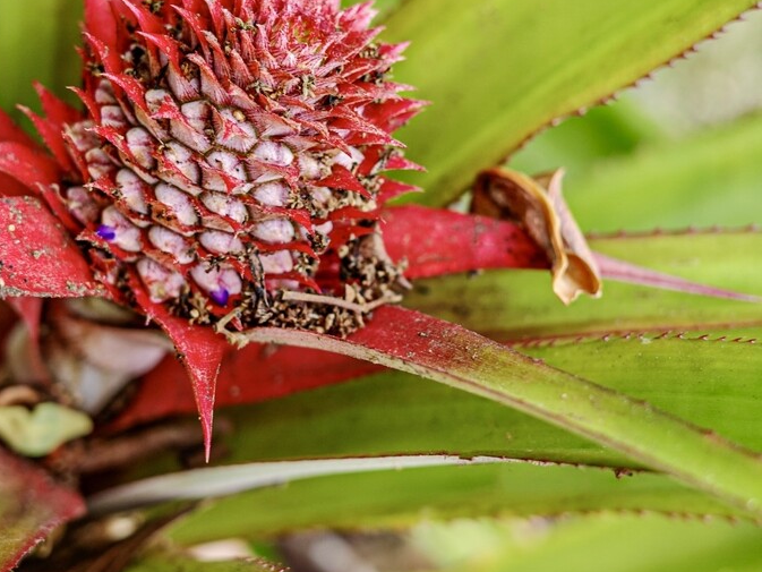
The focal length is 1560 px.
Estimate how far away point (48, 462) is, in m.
0.413
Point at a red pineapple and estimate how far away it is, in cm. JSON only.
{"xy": [237, 148], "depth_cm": 35.1}
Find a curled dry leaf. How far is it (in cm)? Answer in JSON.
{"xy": [542, 224], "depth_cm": 38.3}
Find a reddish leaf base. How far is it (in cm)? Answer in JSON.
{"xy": [455, 242], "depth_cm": 38.9}
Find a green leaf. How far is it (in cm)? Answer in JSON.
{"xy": [428, 498], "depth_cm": 42.9}
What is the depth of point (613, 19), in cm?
41.1
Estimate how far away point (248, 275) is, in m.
0.363
